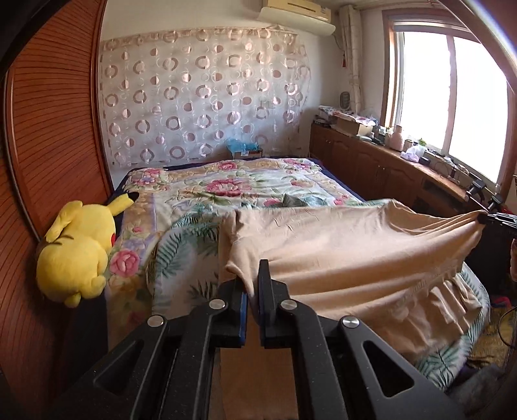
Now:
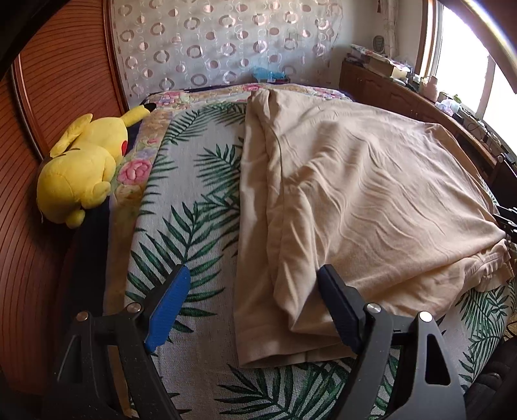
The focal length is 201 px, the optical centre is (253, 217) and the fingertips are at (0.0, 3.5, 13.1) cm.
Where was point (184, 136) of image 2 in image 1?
[172, 269]
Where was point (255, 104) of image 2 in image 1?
[226, 226]
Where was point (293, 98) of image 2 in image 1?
[253, 216]
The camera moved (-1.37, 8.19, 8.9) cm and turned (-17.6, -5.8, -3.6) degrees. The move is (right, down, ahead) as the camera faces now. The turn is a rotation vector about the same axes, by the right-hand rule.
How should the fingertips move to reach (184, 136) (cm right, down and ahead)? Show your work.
In image 1: (172, 269)
Lens distortion: too large to triangulate
Estimated depth ≈ 22.7 cm
Right of the camera ≈ -8.7 cm
Down from the camera ≈ -10.2 cm
From the fingertips = (right, down, depth) - fingertips = (-8.7, -10.2, 22.7) - (0.0, 3.5, 13.1) = (-8.7, -13.7, 9.6) cm
Is that point where the fingertips would close? no
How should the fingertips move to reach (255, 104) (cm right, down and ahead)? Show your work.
In image 1: (226, 226)
Lens distortion: too large to triangulate
Estimated depth ≈ 24.7 cm
Right of the camera ≈ 0.3 cm
Down from the camera ≈ -15.6 cm
From the fingertips = (right, down, depth) - fingertips = (0.3, -15.6, 24.7) - (0.0, 3.5, 13.1) = (0.3, -19.1, 11.6) cm
Is that point where the fingertips would close? no
